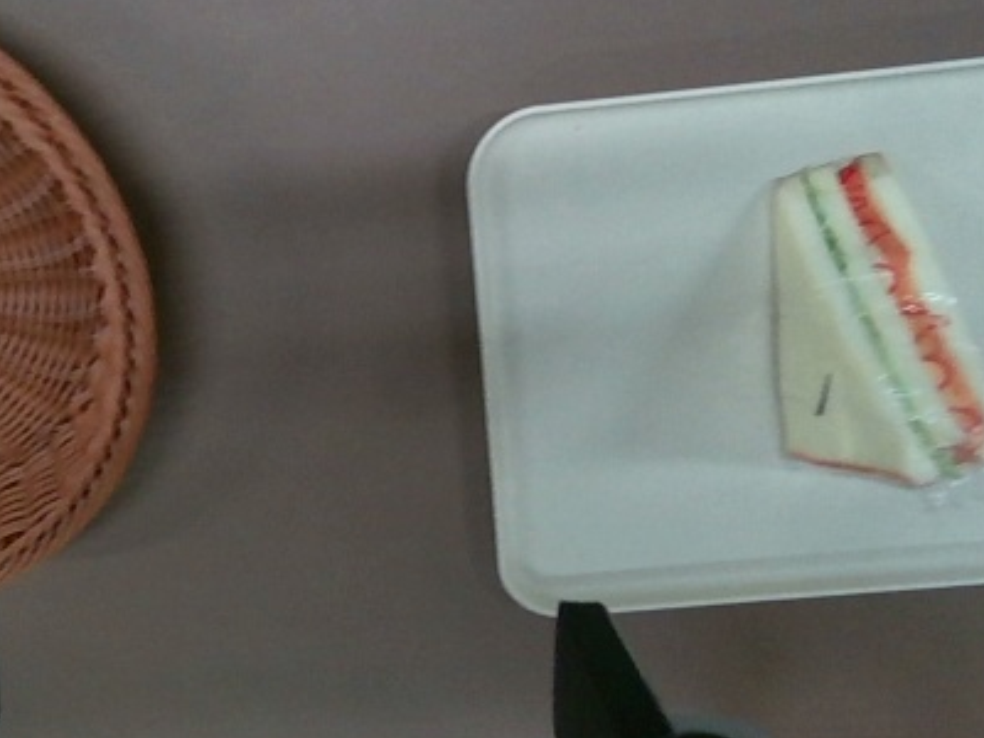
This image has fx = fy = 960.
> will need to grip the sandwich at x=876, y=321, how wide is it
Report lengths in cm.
8
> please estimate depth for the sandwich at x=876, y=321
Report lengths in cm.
39
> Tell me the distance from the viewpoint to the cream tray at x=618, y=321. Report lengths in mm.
458
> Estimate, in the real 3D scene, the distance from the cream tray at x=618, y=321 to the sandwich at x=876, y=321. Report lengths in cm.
11
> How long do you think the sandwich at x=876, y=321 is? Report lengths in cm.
14
